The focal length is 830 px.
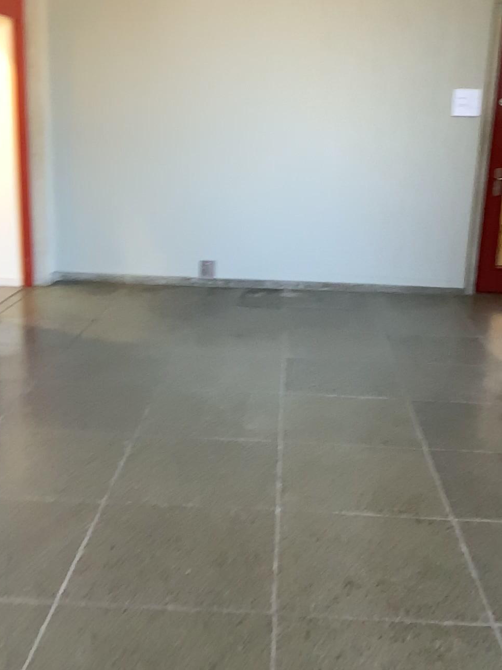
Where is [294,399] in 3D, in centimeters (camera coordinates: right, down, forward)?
(23, 34, 437)

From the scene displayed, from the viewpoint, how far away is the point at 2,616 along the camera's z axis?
253 cm

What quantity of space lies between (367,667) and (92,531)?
3.76ft

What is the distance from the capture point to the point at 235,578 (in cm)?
276

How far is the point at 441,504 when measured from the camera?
3.29m

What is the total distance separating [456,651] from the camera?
95.3 inches

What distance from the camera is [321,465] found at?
142 inches

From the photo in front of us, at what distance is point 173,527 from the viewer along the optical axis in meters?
3.07

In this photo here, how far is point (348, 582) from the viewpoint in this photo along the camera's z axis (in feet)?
9.06

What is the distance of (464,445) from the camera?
3850mm

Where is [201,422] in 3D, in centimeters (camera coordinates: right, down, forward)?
(-24, 42, 404)

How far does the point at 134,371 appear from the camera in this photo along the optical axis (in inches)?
185

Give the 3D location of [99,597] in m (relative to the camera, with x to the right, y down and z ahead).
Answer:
(-0.47, 0.82, 2.64)
